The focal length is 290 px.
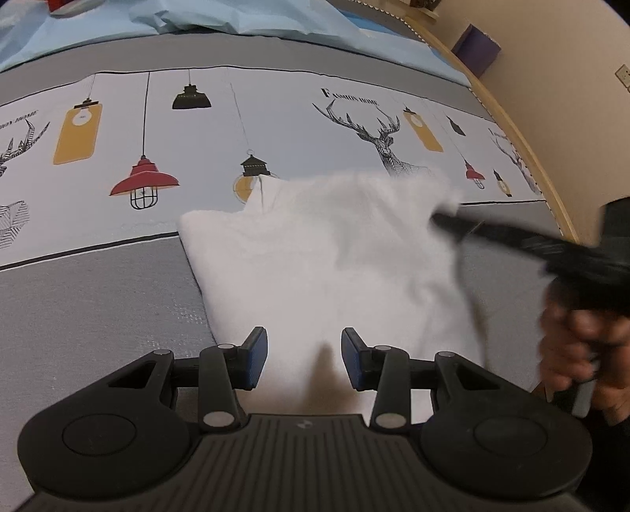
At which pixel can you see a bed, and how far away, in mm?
[98, 307], 218 mm

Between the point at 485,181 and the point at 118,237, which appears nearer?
the point at 118,237

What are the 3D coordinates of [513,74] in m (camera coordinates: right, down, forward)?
(0.999, -0.917, 0.935)

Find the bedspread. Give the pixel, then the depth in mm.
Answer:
[117, 299], 229 mm

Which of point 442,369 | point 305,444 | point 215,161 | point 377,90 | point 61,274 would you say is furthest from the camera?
point 377,90

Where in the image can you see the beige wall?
(570, 98)

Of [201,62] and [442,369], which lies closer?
[442,369]

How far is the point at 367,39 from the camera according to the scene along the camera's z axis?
0.63 meters

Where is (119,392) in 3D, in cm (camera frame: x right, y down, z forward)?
(-5.1, 3.5, 6.2)

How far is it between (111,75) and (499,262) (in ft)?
2.46

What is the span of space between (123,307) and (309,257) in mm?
188

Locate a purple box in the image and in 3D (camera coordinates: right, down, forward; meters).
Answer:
[477,49], at (0.809, -1.025, 0.946)

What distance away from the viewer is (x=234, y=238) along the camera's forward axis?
0.907ft

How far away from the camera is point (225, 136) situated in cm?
34.8

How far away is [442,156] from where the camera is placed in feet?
1.71

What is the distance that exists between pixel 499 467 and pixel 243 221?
283mm

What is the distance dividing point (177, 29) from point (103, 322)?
1.910 feet

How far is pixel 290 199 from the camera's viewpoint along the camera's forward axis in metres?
0.33

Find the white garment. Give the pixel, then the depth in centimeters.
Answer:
[315, 259], 29.6 centimeters

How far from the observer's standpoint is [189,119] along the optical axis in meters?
0.34

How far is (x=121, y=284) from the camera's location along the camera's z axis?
235mm

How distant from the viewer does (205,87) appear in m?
0.38
